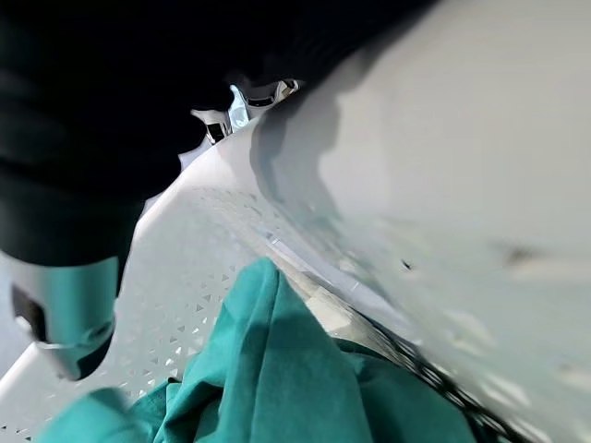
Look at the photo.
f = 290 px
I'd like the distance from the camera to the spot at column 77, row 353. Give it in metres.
0.075 metres

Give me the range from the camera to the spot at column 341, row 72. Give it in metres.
0.046 metres

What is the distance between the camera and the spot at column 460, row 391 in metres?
0.081 metres

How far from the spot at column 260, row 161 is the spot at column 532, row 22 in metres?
0.058 metres

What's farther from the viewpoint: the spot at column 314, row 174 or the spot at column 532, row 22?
the spot at column 314, row 174

